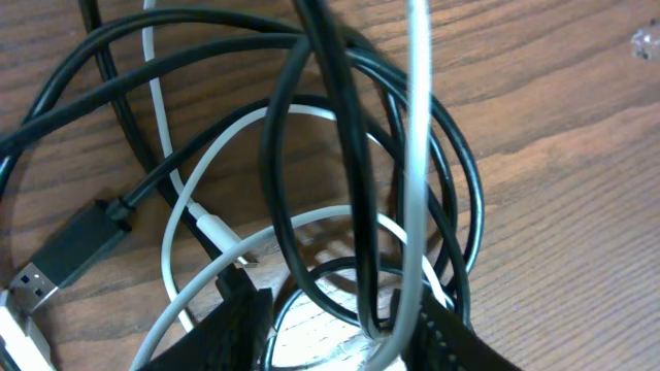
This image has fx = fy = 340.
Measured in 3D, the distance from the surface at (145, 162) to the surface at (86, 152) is 2.0 cm.
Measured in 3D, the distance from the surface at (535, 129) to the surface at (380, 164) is 7.7 cm.
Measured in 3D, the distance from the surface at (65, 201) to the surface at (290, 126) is 8.2 cm.
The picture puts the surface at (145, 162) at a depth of 11.7 cm.
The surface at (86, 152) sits 11.4 cm from the camera.
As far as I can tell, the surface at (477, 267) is 14.9 cm from the camera.
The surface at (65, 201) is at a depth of 11.4 cm.
